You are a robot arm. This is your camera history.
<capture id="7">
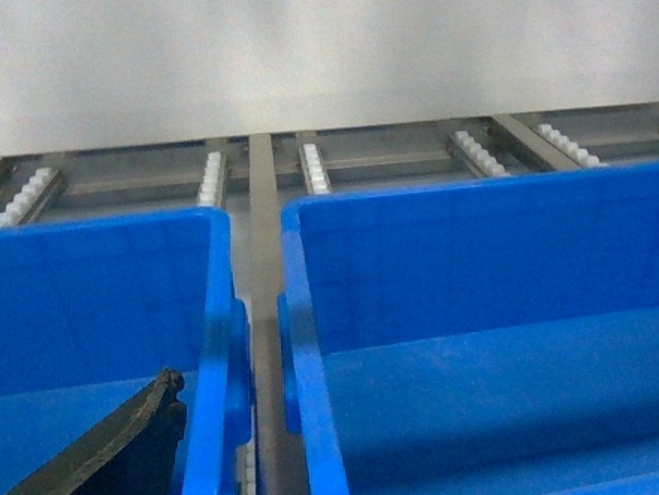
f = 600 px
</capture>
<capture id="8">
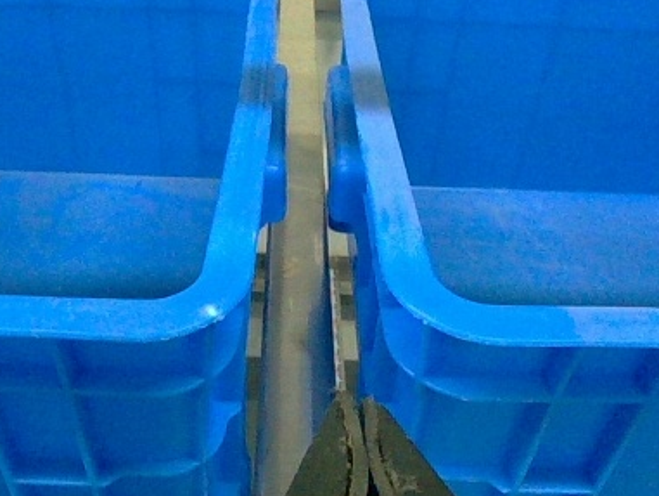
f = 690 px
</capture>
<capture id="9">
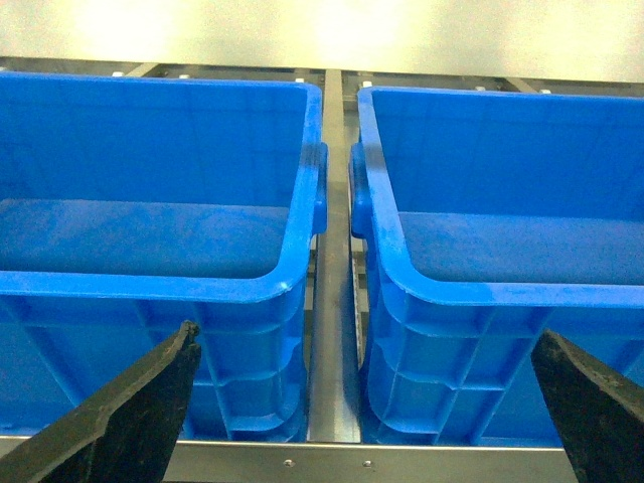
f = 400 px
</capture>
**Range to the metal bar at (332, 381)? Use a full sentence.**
The metal bar at (332, 381) lies at roughly 0.315 metres from the camera.

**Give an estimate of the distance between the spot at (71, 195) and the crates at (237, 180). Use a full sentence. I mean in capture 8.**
The distance of the spot at (71, 195) from the crates at (237, 180) is about 0.289 metres.

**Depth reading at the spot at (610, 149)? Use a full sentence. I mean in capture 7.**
The camera sees the spot at (610, 149) at a depth of 1.107 metres.

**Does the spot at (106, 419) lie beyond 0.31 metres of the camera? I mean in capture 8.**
No.

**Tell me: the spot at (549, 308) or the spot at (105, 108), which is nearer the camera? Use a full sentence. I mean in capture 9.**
Of the spot at (549, 308) and the spot at (105, 108), the shallower in depth is the spot at (549, 308).

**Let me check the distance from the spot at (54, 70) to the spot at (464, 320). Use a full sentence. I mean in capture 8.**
The distance from the spot at (54, 70) to the spot at (464, 320) is 0.368 metres.

